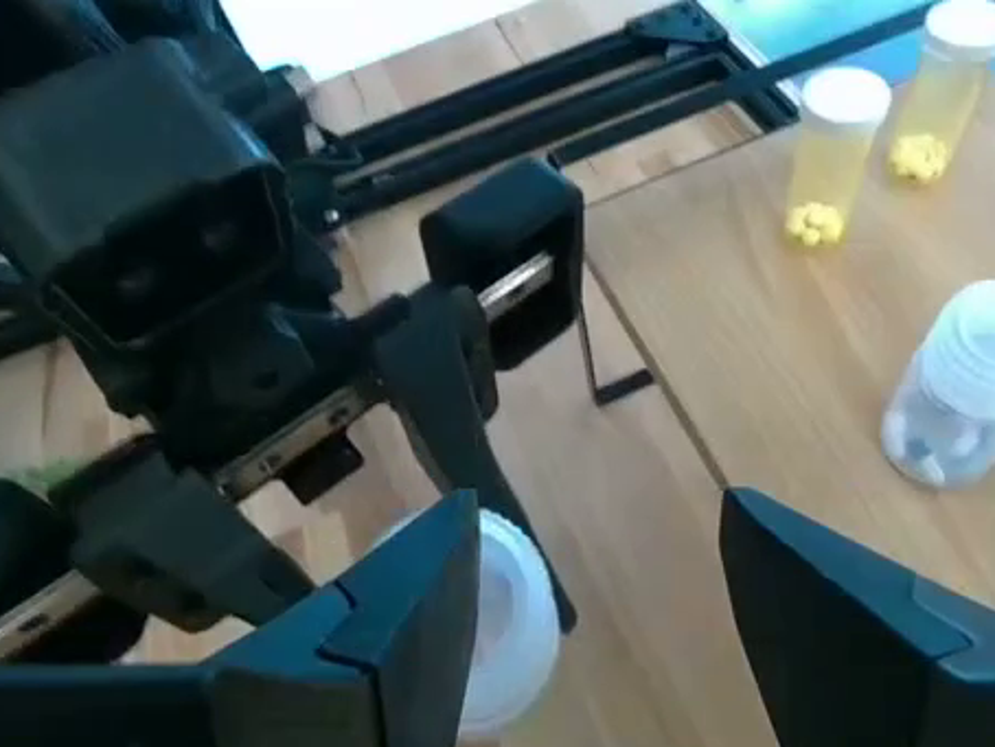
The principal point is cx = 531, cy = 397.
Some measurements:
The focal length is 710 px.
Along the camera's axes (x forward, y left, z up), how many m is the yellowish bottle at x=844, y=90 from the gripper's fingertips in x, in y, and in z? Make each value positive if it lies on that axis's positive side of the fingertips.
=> (0.112, -0.084, 0.114)
